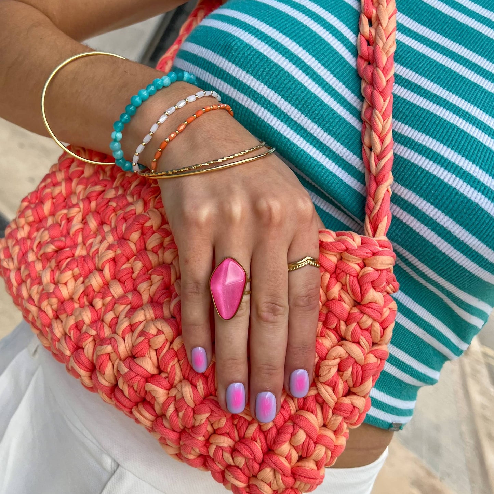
What's the distance from my viewpoint to pixel (338, 12), in m? Just the number.
Answer:
0.330
What's the camera depth reading for pixel (451, 13), in m? Just the number.
Answer:
0.329
Find the real distance, not the image one, between the turquoise beaded bracelet near (133, 110) and the orange beaded bracelet near (185, 124). In m, please. Just the number.
Answer:
0.030
Report the depth value at the orange beaded bracelet near (185, 124). In m, please. Just the number.
Answer:
0.306
What's the range from the camera to the white beaded bracelet near (164, 118), in m? Just the number.
Answer:
0.310
Say the depth of the turquoise beaded bracelet near (133, 110). In m, please. Just the number.
Answer:
0.314
What's the straight distance from the thin gold bangle near (202, 170) over to pixel (338, 12), in m? Just the number.
Answer:
0.121
